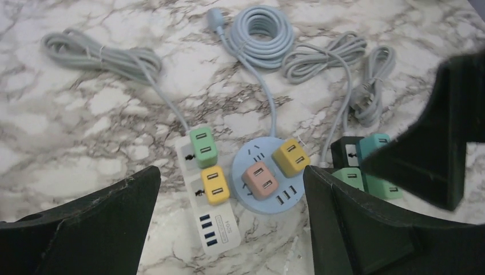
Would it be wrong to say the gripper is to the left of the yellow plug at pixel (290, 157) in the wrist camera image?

no

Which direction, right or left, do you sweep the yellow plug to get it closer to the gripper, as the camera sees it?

left

